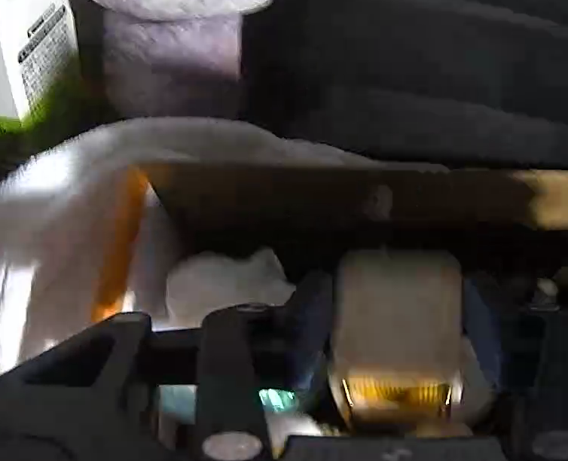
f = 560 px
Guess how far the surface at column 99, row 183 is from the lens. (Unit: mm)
approx. 219 millimetres
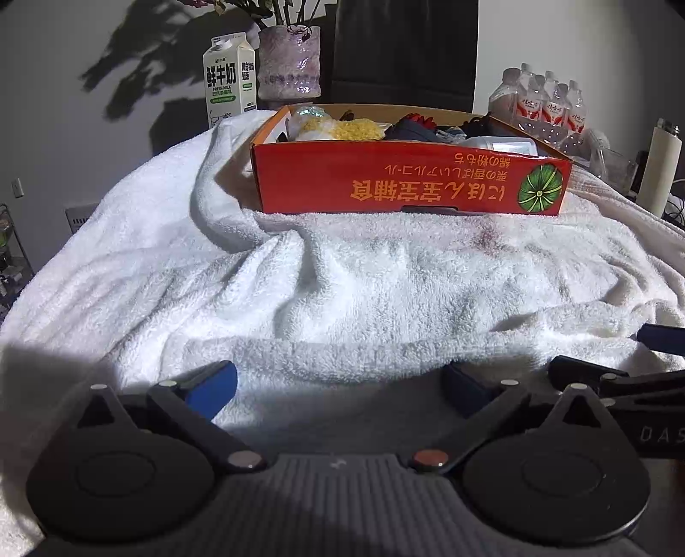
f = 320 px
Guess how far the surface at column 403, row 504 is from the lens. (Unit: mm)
approx. 46 millimetres
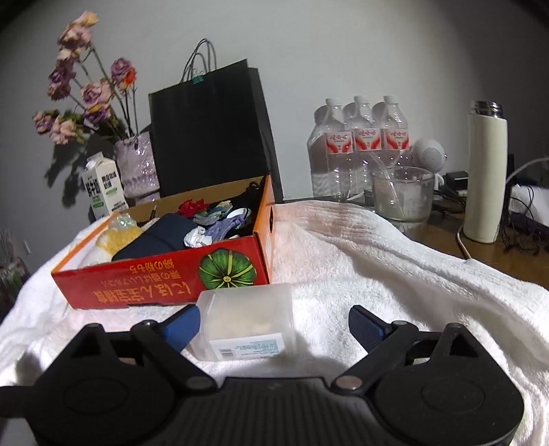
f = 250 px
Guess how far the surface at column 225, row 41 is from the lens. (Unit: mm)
approx. 442 millimetres
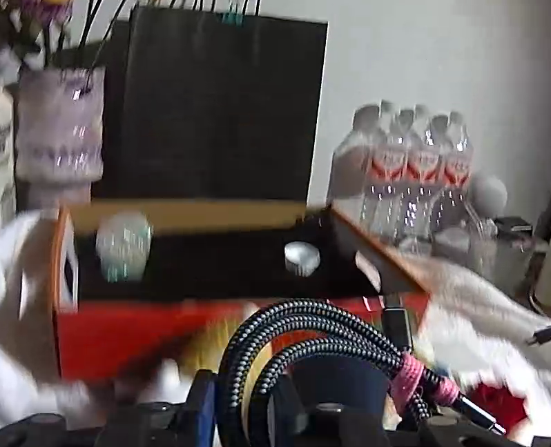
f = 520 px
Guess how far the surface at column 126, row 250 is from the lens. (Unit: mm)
approx. 497 millimetres
